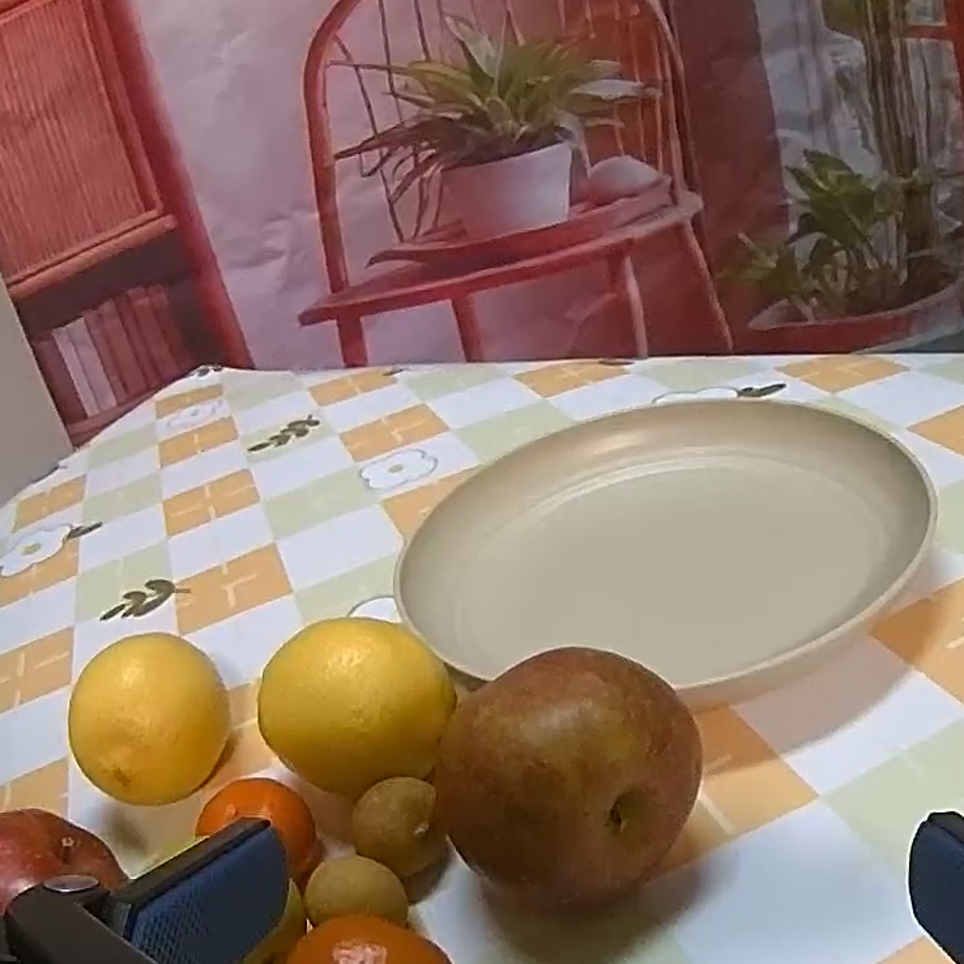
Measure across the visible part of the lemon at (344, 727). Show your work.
Actual span ≈ 5.4 cm
Edges: (323, 789), (382, 620)
Span in the image = √((382 − 323)² + (789 − 620)²) = 179 px
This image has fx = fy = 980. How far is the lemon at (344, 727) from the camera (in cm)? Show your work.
Depth = focal length × actual span / span in the image = 980 × 5.4 / 179 = 29.6 cm
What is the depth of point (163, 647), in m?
0.303
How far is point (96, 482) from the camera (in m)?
0.589
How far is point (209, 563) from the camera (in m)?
0.456
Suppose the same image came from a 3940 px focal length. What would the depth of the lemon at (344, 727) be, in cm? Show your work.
Depth = focal length × actual span / span in the image = 3940 × 5.4 / 179 = 118.9 cm
